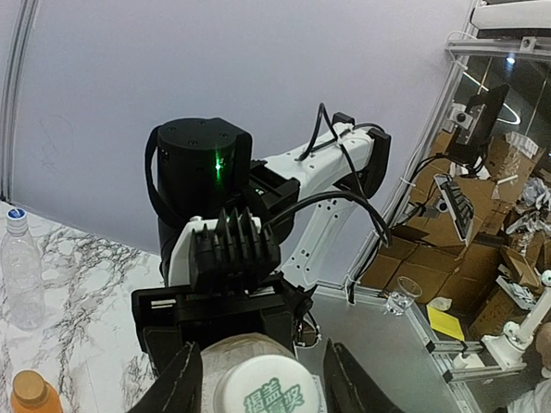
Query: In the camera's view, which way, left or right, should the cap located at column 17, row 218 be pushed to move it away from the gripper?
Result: Left
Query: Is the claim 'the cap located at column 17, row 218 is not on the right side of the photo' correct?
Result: Yes
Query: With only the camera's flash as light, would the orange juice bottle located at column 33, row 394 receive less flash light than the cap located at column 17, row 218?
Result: No
